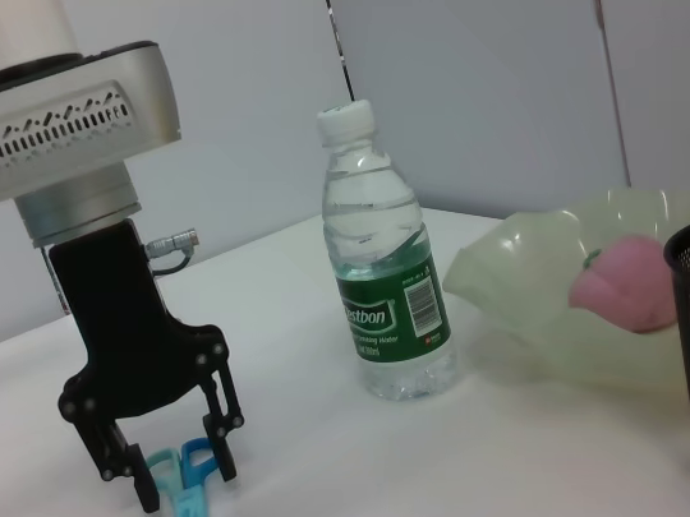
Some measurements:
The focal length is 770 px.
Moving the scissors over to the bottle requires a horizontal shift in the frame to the right.
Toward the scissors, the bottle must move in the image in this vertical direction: down.
